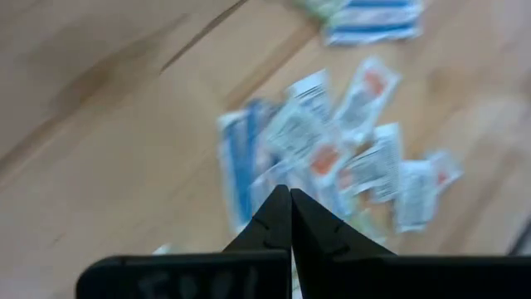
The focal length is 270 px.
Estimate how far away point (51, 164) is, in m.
0.131
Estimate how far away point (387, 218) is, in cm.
22.0
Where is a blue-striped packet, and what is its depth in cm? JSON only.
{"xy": [371, 21], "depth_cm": 19.4}
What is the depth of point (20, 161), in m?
0.126
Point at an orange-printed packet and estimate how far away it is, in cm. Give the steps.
Location: (297, 136)
Edge pixels: (293, 162), (322, 122)
Size in pixels = √((322 − 293)² + (162 − 122)²) = 49 px
Physical size ≈ 3.5 cm
Distance = focal length × physical size / size in pixels = 270 × 3.5 / 49 = 19.3 cm
